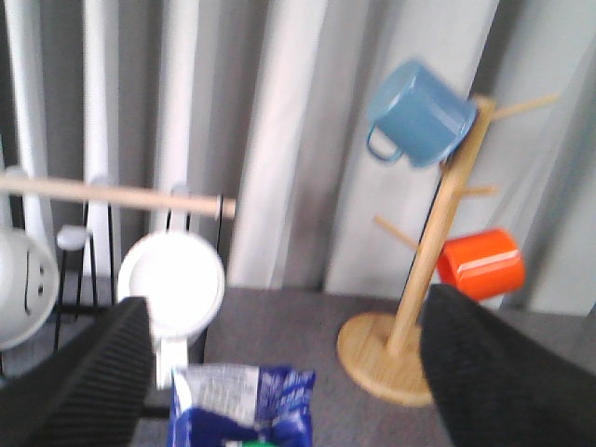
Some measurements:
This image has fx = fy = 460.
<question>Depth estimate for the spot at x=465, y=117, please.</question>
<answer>38 centimeters</answer>
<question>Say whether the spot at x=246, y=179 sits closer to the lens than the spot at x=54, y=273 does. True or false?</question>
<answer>false</answer>
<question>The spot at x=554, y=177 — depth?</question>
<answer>55 centimeters</answer>
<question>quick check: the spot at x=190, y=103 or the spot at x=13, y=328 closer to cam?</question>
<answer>the spot at x=13, y=328</answer>
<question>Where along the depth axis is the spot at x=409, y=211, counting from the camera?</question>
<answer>57 centimeters</answer>
